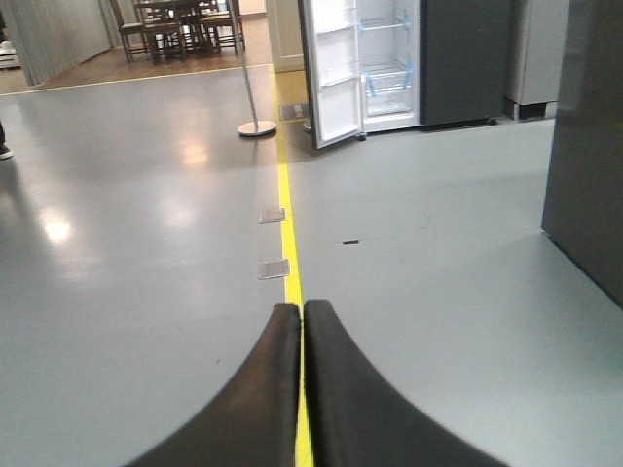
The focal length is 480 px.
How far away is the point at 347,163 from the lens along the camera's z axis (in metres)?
2.574

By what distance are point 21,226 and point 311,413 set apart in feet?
8.699

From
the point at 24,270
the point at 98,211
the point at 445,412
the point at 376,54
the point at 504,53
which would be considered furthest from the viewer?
the point at 376,54

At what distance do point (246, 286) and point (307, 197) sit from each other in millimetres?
711

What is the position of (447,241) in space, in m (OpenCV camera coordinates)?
(0.545, 0.103, 1.781)

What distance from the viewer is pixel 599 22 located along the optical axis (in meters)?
1.318

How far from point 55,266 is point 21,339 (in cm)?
45.5

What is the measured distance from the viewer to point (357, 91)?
107.68 inches

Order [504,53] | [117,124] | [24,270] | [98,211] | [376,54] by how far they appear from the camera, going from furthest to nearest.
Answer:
[117,124] → [376,54] → [504,53] → [98,211] → [24,270]

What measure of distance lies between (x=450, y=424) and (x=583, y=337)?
0.483m

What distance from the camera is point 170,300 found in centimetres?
165.9

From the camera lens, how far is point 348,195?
2.237 m

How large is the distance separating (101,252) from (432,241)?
134.9 centimetres

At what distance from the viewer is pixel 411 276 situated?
1613 mm

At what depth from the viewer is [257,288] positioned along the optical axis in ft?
5.445

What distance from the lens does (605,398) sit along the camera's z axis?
1118 mm

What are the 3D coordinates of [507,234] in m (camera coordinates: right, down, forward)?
(0.763, 0.077, 1.775)

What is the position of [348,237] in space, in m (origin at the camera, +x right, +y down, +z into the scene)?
(0.193, 0.095, 1.887)

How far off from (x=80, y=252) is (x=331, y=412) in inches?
86.56

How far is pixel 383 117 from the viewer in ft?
9.647

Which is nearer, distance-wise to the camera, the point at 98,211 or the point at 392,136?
the point at 98,211

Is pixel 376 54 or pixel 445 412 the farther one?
pixel 376 54

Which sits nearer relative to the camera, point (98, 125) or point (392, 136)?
point (392, 136)
